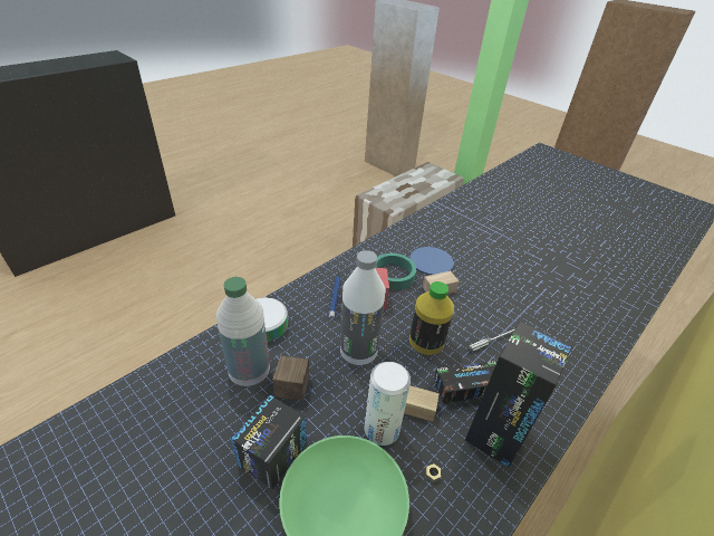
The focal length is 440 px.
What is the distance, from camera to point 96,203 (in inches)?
91.98

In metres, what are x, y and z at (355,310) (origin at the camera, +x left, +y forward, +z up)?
(0.002, 0.666, -0.066)

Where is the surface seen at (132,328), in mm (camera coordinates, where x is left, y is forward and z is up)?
(1034, 2004, -281)

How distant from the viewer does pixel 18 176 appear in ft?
6.637

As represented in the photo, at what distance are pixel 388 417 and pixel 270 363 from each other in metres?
0.247

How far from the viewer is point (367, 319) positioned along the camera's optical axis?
676 mm

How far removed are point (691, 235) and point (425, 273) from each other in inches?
29.12

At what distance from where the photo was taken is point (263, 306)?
31.19 inches

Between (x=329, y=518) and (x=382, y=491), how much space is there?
75 millimetres

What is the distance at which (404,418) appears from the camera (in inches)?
26.49

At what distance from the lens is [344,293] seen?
26.30 inches

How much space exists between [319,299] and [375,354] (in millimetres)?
176

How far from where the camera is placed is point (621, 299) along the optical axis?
91.2 cm

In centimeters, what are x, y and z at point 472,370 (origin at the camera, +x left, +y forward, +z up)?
(-18.9, 71.2, -16.8)

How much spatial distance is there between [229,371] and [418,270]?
0.452 meters

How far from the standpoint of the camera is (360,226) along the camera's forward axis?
6.992 feet

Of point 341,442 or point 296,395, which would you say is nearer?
point 341,442

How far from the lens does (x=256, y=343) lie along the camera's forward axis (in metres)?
0.650

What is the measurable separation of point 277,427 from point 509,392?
0.302m
